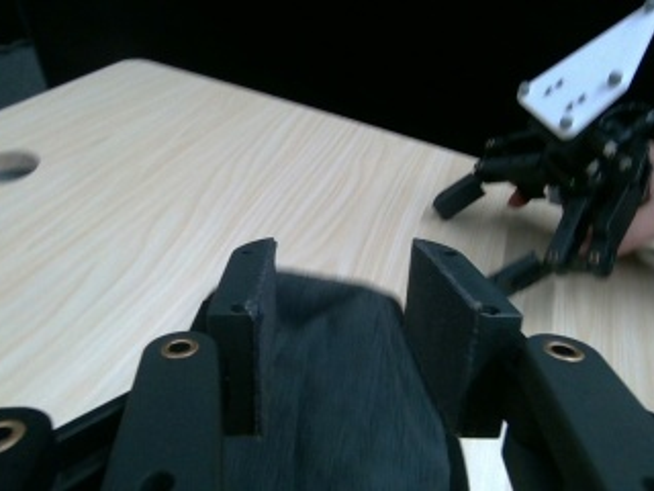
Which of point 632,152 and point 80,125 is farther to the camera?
point 80,125

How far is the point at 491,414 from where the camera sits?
0.081 meters

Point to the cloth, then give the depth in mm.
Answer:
(332,379), 246 mm

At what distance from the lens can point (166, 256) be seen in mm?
301

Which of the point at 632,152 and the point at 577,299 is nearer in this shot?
the point at 632,152

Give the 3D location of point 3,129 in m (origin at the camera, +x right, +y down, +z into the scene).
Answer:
(-0.297, -0.106, 0.389)

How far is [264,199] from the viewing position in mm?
363

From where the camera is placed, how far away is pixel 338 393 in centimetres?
24.0

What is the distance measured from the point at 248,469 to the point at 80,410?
3.54 inches

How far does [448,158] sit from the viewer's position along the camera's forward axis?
455 mm

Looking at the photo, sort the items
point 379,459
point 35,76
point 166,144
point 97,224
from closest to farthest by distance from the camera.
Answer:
point 379,459
point 97,224
point 166,144
point 35,76

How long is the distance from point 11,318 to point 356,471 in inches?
8.32

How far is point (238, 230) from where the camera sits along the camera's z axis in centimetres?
33.2

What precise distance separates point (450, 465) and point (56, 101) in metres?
0.477

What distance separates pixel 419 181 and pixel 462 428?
35.2 cm

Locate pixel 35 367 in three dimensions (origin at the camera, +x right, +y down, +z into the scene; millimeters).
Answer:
(-155, 65, 228)

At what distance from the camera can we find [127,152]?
0.388 metres

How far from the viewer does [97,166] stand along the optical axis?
366 millimetres
